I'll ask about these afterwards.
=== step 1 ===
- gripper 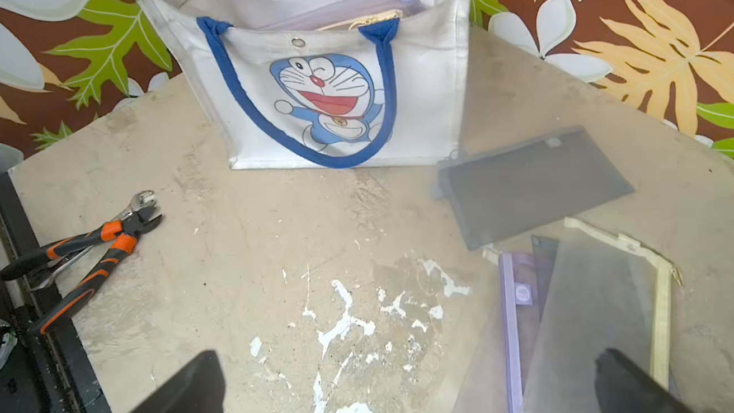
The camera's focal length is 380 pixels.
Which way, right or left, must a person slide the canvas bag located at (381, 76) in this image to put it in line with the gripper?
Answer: right
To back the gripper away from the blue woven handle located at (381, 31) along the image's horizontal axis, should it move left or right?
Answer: right
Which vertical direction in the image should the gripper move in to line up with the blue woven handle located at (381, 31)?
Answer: up
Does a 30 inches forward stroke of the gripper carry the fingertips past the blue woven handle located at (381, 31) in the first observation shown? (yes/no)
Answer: Yes.
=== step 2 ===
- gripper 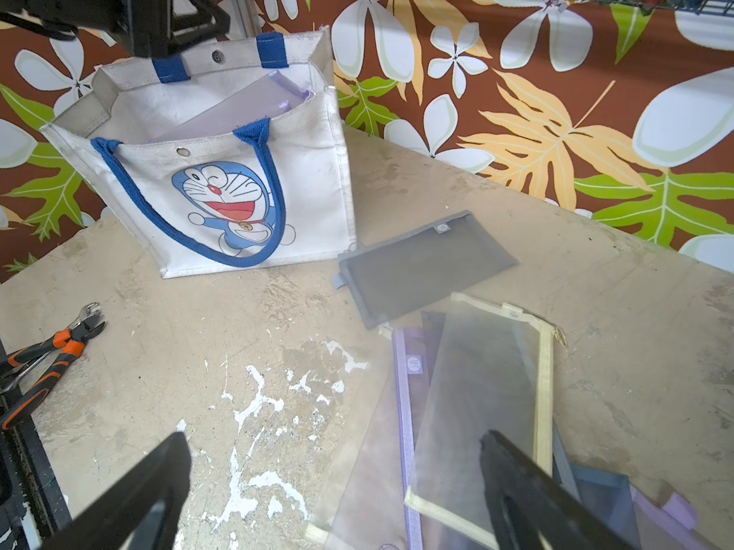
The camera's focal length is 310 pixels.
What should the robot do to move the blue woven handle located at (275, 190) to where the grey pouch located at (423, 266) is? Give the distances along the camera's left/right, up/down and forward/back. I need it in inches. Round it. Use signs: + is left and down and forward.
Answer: (-8, 3, 4)
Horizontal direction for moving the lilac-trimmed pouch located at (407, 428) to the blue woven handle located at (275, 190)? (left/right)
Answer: left
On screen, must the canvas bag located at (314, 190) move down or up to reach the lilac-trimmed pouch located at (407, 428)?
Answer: down
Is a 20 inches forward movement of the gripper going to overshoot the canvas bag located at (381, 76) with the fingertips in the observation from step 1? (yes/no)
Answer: Yes.
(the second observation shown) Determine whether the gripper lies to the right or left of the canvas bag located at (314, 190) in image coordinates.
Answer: right
